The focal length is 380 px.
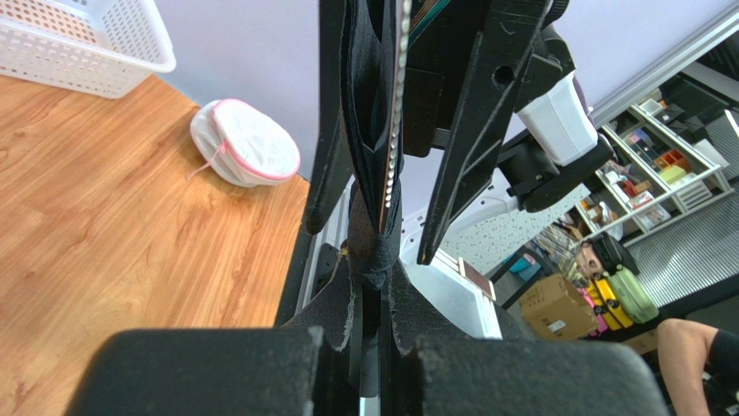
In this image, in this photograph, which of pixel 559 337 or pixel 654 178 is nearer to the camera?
pixel 559 337

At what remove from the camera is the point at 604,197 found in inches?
170.18

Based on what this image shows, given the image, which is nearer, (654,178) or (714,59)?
(654,178)

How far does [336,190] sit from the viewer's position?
0.16 m

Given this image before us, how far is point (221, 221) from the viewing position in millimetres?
566

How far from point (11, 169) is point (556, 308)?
3.62m

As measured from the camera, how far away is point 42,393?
0.32m

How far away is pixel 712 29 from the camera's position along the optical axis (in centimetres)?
65.9

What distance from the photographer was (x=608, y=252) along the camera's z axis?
12.901ft

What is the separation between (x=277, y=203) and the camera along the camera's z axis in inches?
26.73

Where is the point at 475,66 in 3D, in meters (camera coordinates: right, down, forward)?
(0.039, -0.057, 0.146)

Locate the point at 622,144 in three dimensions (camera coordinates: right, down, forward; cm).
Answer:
(290.5, -78.4, 435.2)

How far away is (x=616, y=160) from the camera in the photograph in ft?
14.37

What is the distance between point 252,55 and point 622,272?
13.548ft

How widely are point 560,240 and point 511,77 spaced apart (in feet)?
14.37

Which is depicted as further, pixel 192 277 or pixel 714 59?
pixel 714 59

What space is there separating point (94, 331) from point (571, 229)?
4662mm
